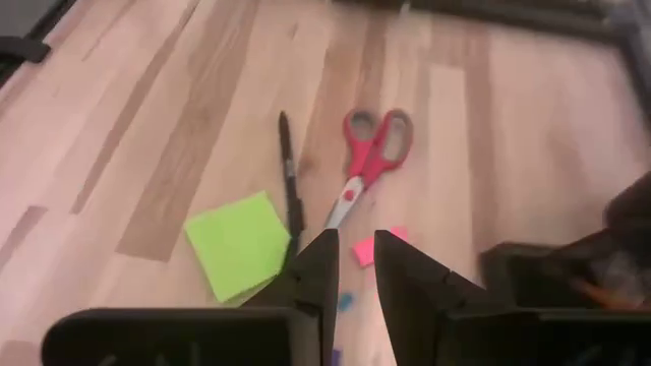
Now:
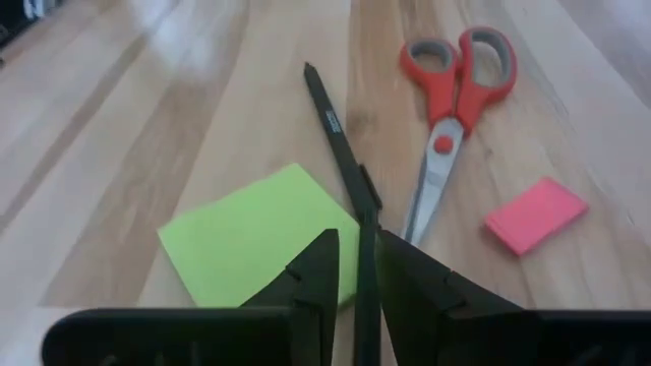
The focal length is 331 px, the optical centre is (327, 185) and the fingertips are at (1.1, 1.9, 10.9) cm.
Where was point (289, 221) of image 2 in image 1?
[254, 230]
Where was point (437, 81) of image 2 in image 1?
[360, 147]
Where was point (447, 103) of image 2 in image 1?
[360, 165]
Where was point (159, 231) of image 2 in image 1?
[184, 224]
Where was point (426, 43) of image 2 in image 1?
[364, 112]
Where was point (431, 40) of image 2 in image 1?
[368, 110]
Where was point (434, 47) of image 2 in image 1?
[369, 116]
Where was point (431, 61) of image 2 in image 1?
[364, 128]
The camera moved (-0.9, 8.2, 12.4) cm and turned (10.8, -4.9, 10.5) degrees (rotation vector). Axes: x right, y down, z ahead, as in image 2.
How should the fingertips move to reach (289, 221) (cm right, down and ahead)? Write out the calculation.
Same point in image 1: (254, 230)
Lens distortion: small
Without the rotation = (254, 230) rotated by (-10.8, 4.9, -10.5) degrees = (296, 305)
Shift in y = 305 − 221 = 84 px
Pixels from centre = 305 − 185 = 120 px
Depth = (focal length × move down − pixels from centre × move ahead) ÷ shift = (331 × 8.2 − 120 × 12.4) ÷ 84 = (2714.2 − 1488) ÷ 84 = 1226.2 ÷ 84 = 14.6 cm
Right of the camera = (x − centre x) × depth ÷ focal length = (289 − 327) × 14.6 ÷ 331 = -1.7 cm
Down from the camera = (y − centre y) × depth ÷ focal length = (221 − 185) × 14.6 ÷ 331 = 1.6 cm
From the fingertips = (right, down, depth) − fingertips = (-1.7, 1.6, 14.6) − (1.1, 1.9, 10.9) = (-2.8, -0.3, 3.7) cm
Between the fingers? no
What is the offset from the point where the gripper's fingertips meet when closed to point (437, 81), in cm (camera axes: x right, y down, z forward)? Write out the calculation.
Same point in image 1: (360, 147)
Lens distortion: small
Without the rotation = (360, 147) rotated by (-10.8, 4.9, -10.5) degrees = (387, 201)
Shift in y = 201 − 81 = 120 px
Pixels from centre = 201 − 185 = 16 px
Depth = (focal length × move down − pixels from centre × move ahead) ÷ shift = (331 × 8.2 − 16 × 12.4) ÷ 120 = (2714.2 − 198.4) ÷ 120 = 2515.8 ÷ 120 = 21.0 cm
Right of the camera = (x − centre x) × depth ÷ focal length = (437 − 327) × 21.0 ÷ 331 = 7.0 cm
Down from the camera = (y − centre y) × depth ÷ focal length = (81 − 185) × 21.0 ÷ 331 = -6.6 cm
From the fingertips = (right, down, depth) − fingertips = (7.0, -6.6, 21.0) − (1.1, 1.9, 10.9) = (5.9, -8.5, 10.1) cm
Between the fingers? no
